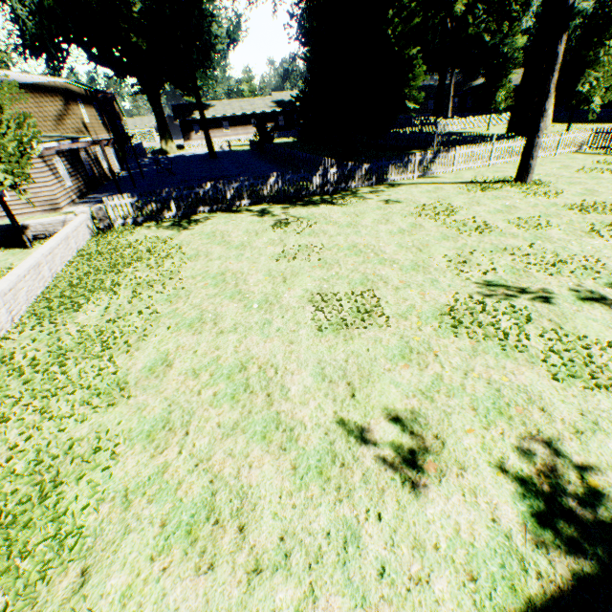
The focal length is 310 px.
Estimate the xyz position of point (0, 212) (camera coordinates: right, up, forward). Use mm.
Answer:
(-16583, 5061, 16609)

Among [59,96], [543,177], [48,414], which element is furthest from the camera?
[59,96]

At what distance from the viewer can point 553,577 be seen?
2654mm

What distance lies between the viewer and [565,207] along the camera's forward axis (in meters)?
10.8

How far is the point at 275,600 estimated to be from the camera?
2682mm

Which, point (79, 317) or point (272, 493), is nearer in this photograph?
point (272, 493)

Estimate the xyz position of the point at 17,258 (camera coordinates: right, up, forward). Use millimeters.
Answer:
(-10482, 1721, 11125)

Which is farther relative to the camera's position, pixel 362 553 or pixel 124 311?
pixel 124 311

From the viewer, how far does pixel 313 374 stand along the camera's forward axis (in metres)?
4.95

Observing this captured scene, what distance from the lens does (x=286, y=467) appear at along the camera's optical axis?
3.69m

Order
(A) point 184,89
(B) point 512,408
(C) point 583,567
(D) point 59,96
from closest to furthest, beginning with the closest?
(C) point 583,567, (B) point 512,408, (D) point 59,96, (A) point 184,89

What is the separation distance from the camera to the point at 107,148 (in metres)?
29.1

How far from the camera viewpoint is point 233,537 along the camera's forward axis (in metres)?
3.11

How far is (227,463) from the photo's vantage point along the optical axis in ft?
12.4

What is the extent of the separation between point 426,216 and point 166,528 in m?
11.3

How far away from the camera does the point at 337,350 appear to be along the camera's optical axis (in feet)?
17.7

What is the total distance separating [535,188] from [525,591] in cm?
1506

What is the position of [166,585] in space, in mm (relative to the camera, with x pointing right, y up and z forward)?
(-1286, -2585, 2828)

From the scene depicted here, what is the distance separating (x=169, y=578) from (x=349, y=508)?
72.0 inches

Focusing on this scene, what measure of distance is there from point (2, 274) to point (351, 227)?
37.5 feet

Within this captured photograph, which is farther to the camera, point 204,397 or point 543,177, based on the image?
point 543,177

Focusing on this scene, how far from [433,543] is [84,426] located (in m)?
4.72

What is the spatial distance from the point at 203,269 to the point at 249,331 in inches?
146
